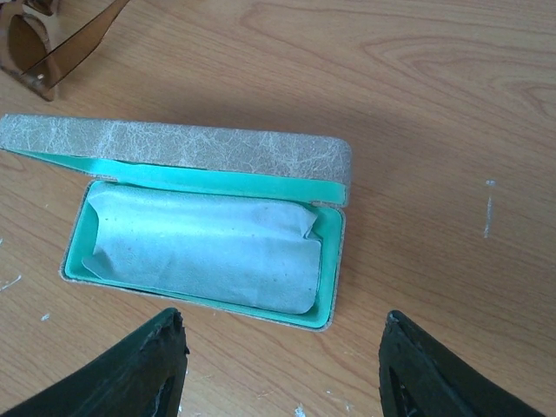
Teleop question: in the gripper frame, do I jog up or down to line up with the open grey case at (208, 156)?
up
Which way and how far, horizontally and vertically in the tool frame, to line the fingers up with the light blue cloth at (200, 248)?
49 millimeters left / 42 millimeters down
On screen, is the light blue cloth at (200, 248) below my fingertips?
no
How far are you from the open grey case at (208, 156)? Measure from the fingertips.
~68 millimeters
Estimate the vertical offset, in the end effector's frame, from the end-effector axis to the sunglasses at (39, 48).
62 millimeters up
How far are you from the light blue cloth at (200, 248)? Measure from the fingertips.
~116 millimeters
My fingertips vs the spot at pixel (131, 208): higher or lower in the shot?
lower
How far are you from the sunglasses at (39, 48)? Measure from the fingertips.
~281 millimeters
